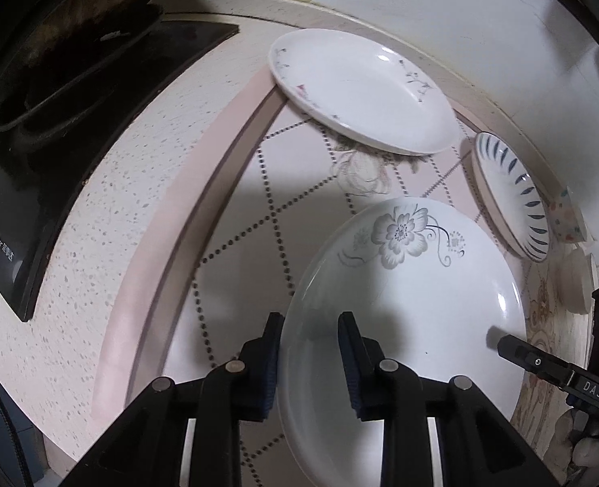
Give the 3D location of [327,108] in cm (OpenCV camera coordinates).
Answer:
(2.8, -13.9, 22.9)

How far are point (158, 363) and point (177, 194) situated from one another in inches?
4.86

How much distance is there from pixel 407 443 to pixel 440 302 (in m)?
0.137

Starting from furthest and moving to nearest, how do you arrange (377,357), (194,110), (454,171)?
(454,171), (194,110), (377,357)

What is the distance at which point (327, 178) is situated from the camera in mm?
204

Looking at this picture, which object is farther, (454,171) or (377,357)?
(454,171)

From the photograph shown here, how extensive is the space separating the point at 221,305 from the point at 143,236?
0.257 feet

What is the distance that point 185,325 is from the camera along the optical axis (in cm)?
14.6

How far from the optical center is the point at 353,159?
0.716ft

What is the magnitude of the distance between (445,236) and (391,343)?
0.275 feet

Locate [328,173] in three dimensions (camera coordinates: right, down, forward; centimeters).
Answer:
(2.5, -6.0, 20.6)

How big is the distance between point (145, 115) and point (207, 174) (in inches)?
4.17

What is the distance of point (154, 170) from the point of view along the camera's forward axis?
0.566 feet

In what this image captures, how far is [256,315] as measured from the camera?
0.158 m

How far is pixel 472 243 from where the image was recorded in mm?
154

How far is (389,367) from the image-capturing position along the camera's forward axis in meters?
0.073

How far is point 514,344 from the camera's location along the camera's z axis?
0.131 meters

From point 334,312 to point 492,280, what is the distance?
0.456 feet

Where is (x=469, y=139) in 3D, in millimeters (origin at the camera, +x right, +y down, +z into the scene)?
(264, -168, 297)

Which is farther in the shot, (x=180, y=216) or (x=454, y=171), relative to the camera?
(x=454, y=171)

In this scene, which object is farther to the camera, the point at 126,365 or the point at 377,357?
the point at 126,365

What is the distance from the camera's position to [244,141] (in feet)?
0.651

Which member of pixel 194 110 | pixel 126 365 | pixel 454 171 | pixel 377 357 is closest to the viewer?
pixel 377 357
